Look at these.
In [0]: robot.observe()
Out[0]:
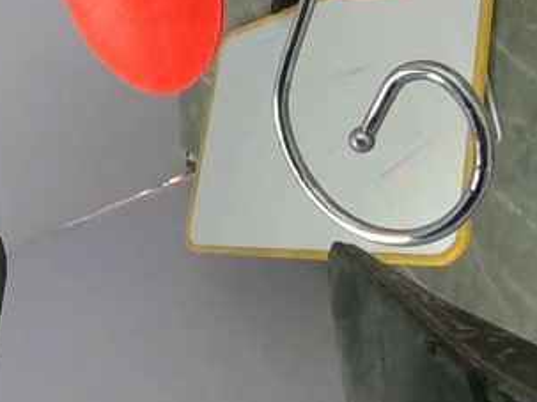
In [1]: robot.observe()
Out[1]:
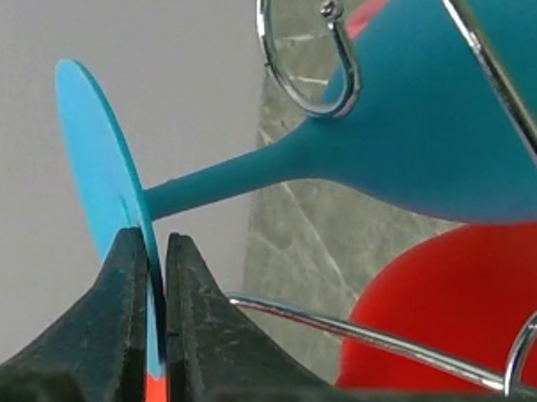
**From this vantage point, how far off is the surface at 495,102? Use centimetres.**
The range from the camera to the surface at 495,102 is 17.1 cm.

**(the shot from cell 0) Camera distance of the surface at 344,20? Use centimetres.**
From where the picture was taken, the surface at 344,20 is about 53.2 cm away.

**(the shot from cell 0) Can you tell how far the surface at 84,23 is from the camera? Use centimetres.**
The camera is separated from the surface at 84,23 by 21.1 cm.

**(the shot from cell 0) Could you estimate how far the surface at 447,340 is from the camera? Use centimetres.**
The depth of the surface at 447,340 is 10.0 cm.

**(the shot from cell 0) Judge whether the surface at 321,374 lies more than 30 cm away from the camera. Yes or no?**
Yes.

